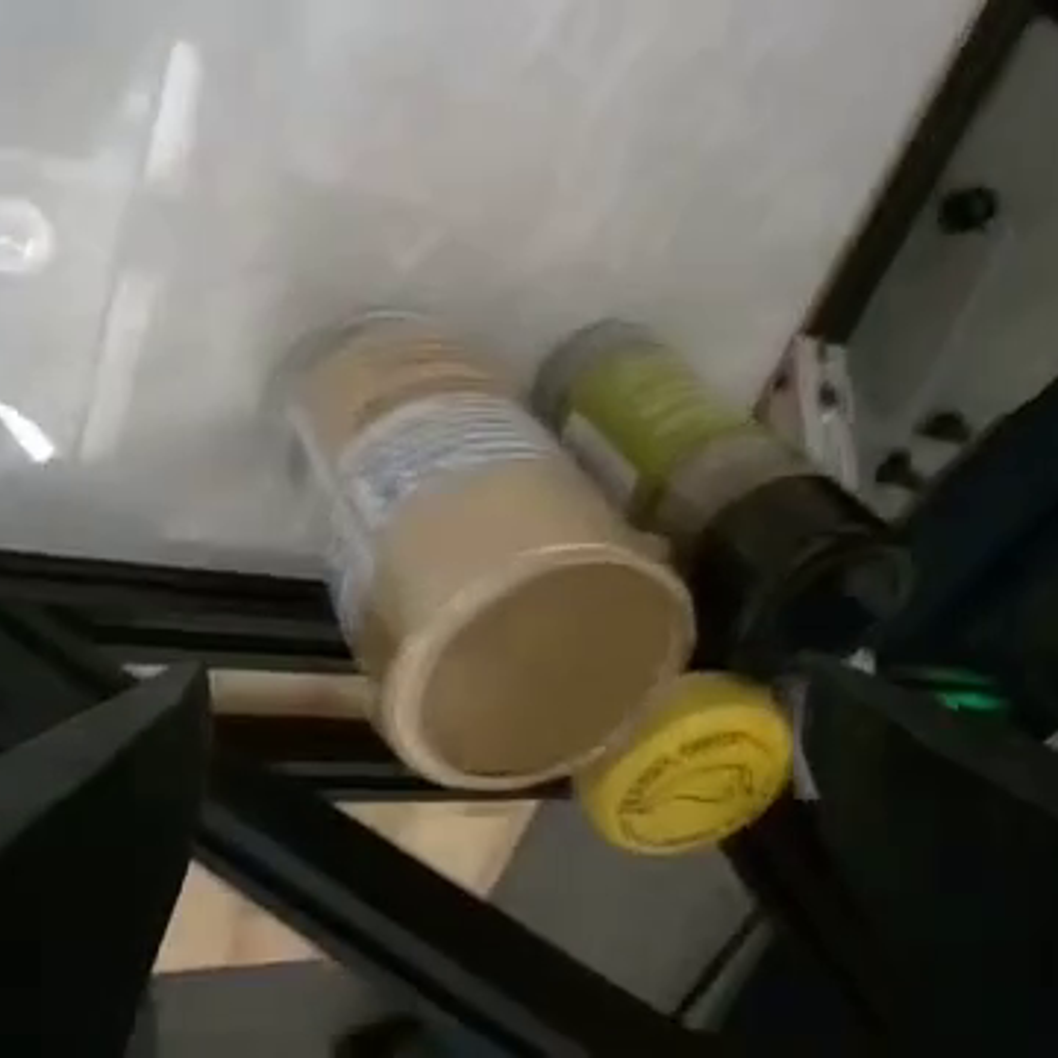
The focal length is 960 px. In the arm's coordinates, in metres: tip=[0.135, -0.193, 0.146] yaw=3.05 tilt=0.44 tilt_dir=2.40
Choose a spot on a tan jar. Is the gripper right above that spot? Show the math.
Tan jar: at (477, 601)
Where the gripper would land: (244, 274)
Error right in the image ≈ 0.015 m
Error up in the image ≈ -0.023 m
Image right, in the arm's axes = (cos(yaw), sin(yaw)) = (cos(3.05), sin(3.05)) = (-0.996, 0.091)
Image up, in the arm's axes = (-sin(yaw), cos(yaw)) = (-0.091, -0.996)
Move = error right × image right + error up × image up = 0.015 × (-0.996, 0.091) + (-0.023) × (-0.091, -0.996) = (-0.013, 0.024) m
Target = tip + move = (0.135, -0.193) + (-0.013, 0.024) = (0.122, -0.169) m
Distance to move = √((-0.013)² + 0.024²) = 0.027 m
Lined up (within 0.02 m)? 0.027 ≥ 0.02, so no
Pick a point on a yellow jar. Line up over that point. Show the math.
Yellow jar: at (668, 747)
Where the gripper would land: (244, 274)
Error right in the image ≈ 0.062 m
Error up in the image ≈ -0.078 m
Image right, in the arm's axes = (cos(yaw), sin(yaw)) = (cos(3.05), sin(3.05)) = (-0.996, 0.091)
Image up, in the arm's axes = (-sin(yaw), cos(yaw)) = (-0.091, -0.996)
Move = error right × image right + error up × image up = 0.062 × (-0.996, 0.091) + (-0.078) × (-0.091, -0.996) = (-0.055, 0.083) m
Target = tip + move = (0.135, -0.193) + (-0.055, 0.083) = (0.080, -0.110) m
Distance to move = √((-0.055)² + 0.083²) = 0.100 m
Lined up before moving (within 0.02 m)? 0.100 ≥ 0.02, so no
